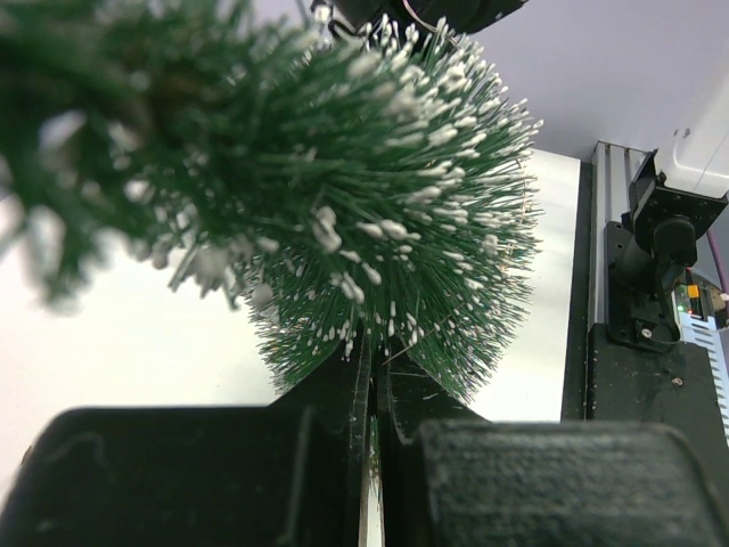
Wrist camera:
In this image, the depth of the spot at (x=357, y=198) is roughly 0.09 meters.
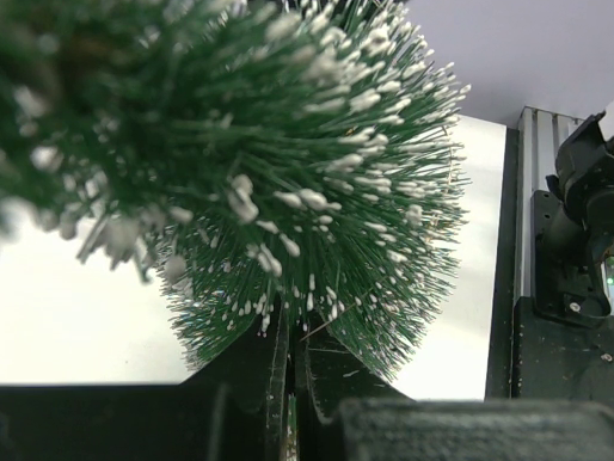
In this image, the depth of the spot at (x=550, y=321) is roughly 0.47 meters.
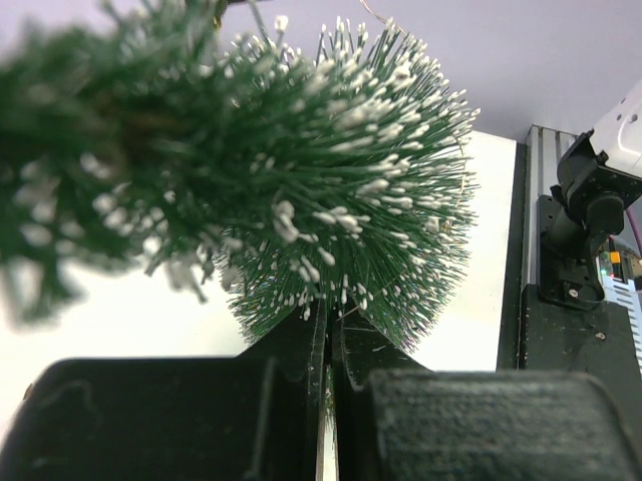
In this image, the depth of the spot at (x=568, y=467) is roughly 0.03 meters.
